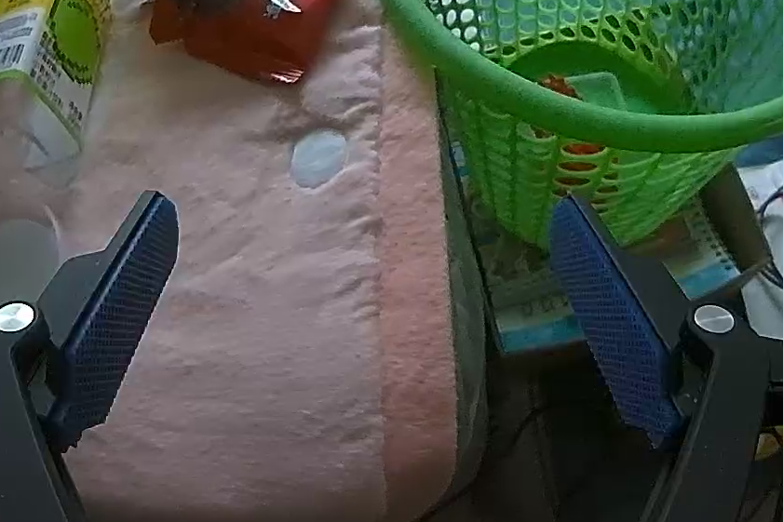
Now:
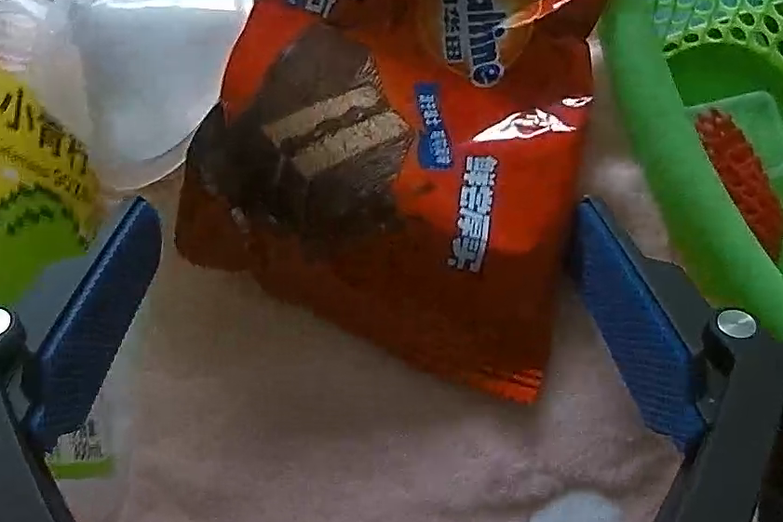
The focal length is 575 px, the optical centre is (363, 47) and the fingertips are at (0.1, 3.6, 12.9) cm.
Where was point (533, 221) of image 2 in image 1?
[306, 1]
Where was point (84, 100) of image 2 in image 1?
out of view
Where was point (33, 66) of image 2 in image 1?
out of view
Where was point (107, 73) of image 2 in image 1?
out of view
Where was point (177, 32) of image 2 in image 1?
out of view
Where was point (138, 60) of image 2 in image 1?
out of view
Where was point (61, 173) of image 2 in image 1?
[95, 1]
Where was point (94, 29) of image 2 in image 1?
out of view
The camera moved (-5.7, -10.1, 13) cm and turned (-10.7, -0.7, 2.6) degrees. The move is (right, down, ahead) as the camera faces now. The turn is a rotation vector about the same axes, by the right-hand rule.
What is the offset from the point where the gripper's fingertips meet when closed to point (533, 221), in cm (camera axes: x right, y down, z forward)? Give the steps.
Same point in image 1: (306, 1)
Lens distortion: small
Corrected for the turn = (306, 1) rotated by (10.7, 0.7, -2.6) degrees = (307, -107)
Parallax in y = -107 - 221 = -328 px
Pixels from centre = -107 - 47 = -154 px
Depth = (focal length × move down - pixels from centre × move ahead) / parallax = (575 × (-10.1) - (-154) × 13) / (-328) = (-5807.5 - (-2002)) / (-328) = -3805.5 / (-328) = 11.6 cm
Right of the camera ≈ 3.7 cm
Down from the camera ≈ 3.8 cm
From the fingertips = (right, down, depth) - fingertips = (3.7, 3.8, 11.6) - (0.1, 3.6, 12.9) = (3.6, 0.2, -1.3) cm
Between the fingers? maybe
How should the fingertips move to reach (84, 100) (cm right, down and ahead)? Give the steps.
Same point in image 1: out of view, so can't triangulate
Depth by eye ≈ 14.2 cm
Right of the camera ≈ -7.6 cm
Down from the camera ≈ 1.4 cm
From the fingertips = (right, down, depth) - fingertips = (-7.6, 1.4, 14.2) - (0.1, 3.6, 12.9) = (-7.7, -2.2, 1.3) cm
Between the fingers? no
